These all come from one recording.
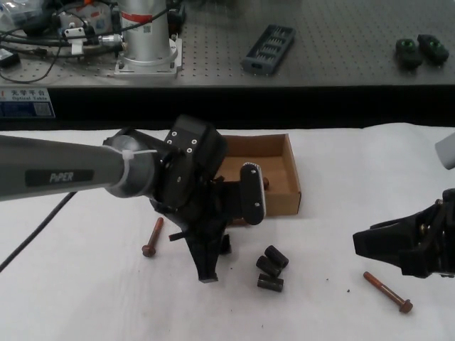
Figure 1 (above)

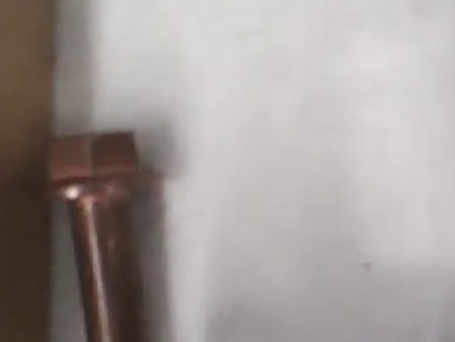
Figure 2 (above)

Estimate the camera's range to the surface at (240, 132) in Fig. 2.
137 millimetres.
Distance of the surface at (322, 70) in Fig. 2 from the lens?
132 millimetres.
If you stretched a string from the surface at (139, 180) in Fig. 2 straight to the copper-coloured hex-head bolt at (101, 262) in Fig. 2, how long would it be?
14 millimetres.
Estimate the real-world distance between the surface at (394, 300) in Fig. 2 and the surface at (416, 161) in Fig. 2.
21 millimetres.
